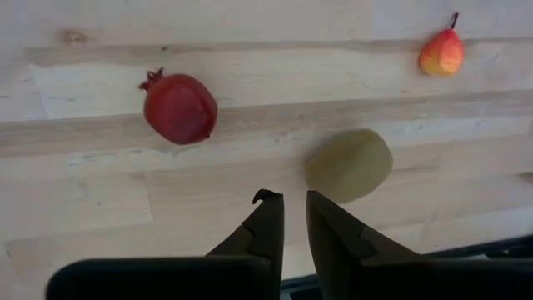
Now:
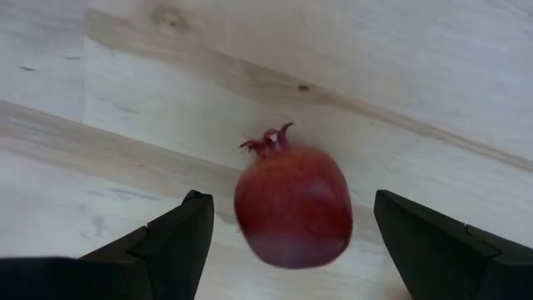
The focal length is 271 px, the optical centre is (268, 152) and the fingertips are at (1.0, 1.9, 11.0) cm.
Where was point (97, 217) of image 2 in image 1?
[81, 182]
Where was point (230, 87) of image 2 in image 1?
[124, 63]
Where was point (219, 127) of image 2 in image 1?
[128, 89]
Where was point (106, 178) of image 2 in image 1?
[77, 151]
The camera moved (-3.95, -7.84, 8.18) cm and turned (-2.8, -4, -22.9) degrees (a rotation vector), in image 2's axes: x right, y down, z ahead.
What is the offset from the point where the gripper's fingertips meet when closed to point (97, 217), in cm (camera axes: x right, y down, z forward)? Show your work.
Same point in image 1: (81, 182)
Lens distortion: small
With the camera's turn undone = (81, 182) rotated by (2.8, 4, 22.9) degrees = (112, 100)
Shift in y = 100 - 217 = -117 px
Pixels from centre = 100 - 152 = -52 px
Depth = (focal length × move down - pixels from centre × move ahead) / shift = (271 × (-7.84) - (-52) × 8.18) / (-117) = (-2124.64 - (-425.36)) / (-117) = -1699.28 / (-117) = 14.5 cm
Right of the camera ≈ -9.3 cm
Down from the camera ≈ 3.5 cm
Offset = (right, down, depth) - fingertips = (-9.3, 3.5, 14.5) - (1.0, 1.9, 11.0) = (-10.3, 1.6, 3.5) cm
Would the fingertips close on that exact spot? no
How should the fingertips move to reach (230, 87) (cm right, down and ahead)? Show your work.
Same point in image 1: (124, 63)
Lens distortion: small
With the camera's turn undone = (124, 63) rotated by (2.8, 4, 22.9) degrees = (192, 6)
Shift in y = 6 - 87 = -81 px
Pixels from centre = 6 - 152 = -146 px
Depth = (focal length × move down - pixels from centre × move ahead) / shift = (271 × (-7.84) - (-146) × 8.18) / (-81) = (-2124.64 - (-1194.28)) / (-81) = -930.36 / (-81) = 11.5 cm
Right of the camera = (x - centre x) × depth / focal length = (230 - 268) × 11.5 / 271 = -1.6 cm
Down from the camera = (y - centre y) × depth / focal length = (87 - 152) × 11.5 / 271 = -2.8 cm
Offset = (right, down, depth) - fingertips = (-1.6, -2.8, 11.5) - (1.0, 1.9, 11.0) = (-2.6, -4.7, 0.5) cm
Would the fingertips close on that exact spot? no
